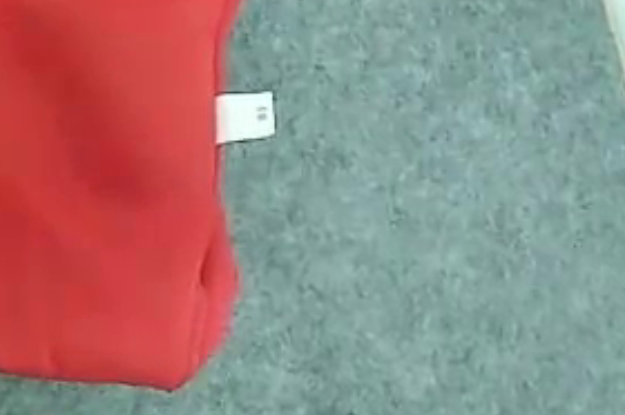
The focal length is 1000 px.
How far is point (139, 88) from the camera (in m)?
0.27
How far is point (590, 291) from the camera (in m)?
0.44
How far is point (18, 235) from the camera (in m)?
0.26
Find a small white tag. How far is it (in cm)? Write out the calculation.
Pixel: (244, 117)
Edge pixels: (214, 119), (274, 116)
Size in the image = sqrt((274 - 214)^2 + (119 - 116)^2) = 60 px
Physical size: about 1.6 cm
Distance from the camera = focal length * physical size / size in the image = 1000 * 1.6 / 60 = 26.7 cm
